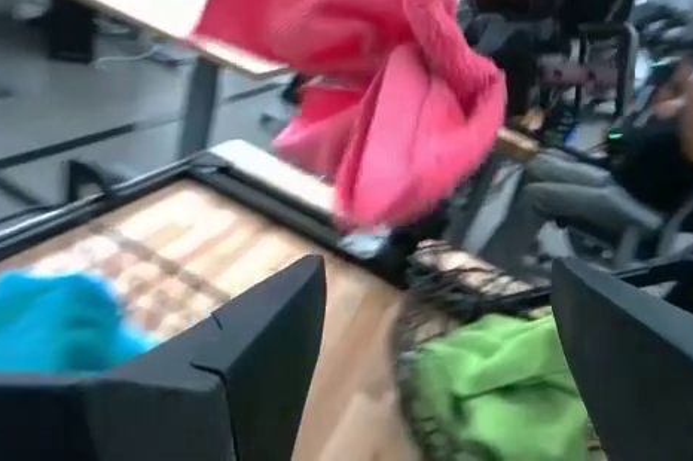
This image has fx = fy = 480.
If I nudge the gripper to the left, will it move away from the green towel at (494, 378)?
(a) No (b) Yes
b
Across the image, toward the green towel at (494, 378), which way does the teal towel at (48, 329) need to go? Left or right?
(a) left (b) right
b
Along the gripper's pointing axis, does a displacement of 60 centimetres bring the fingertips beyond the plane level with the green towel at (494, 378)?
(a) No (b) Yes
b
